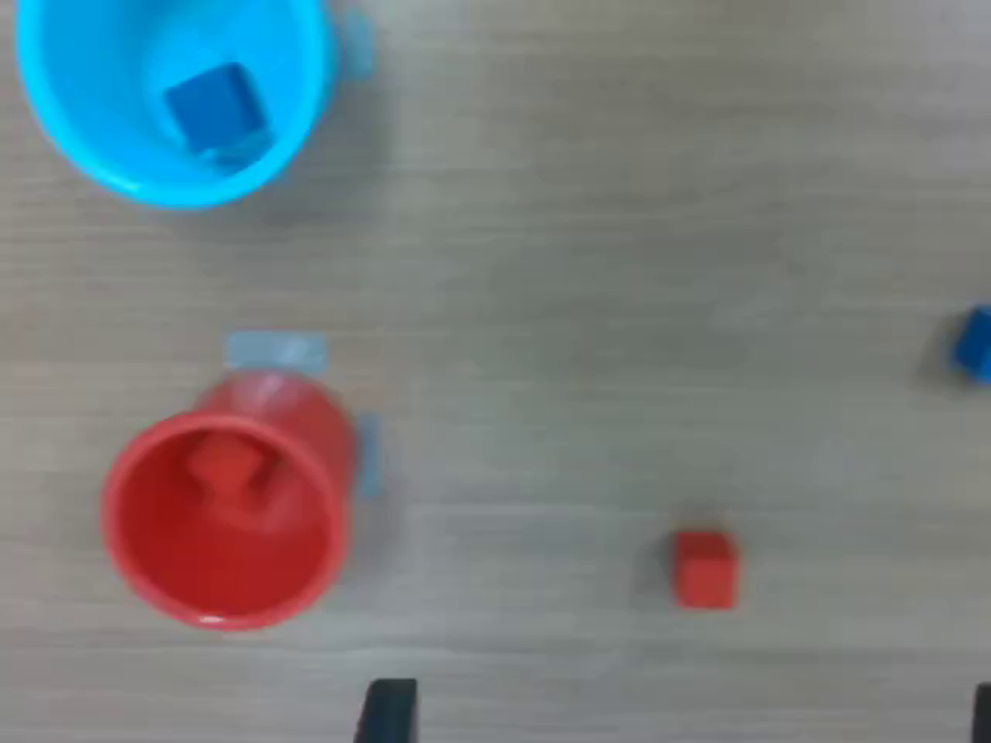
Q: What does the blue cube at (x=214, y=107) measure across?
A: 31 mm.
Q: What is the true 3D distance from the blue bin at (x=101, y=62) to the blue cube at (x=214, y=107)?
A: 42 mm.
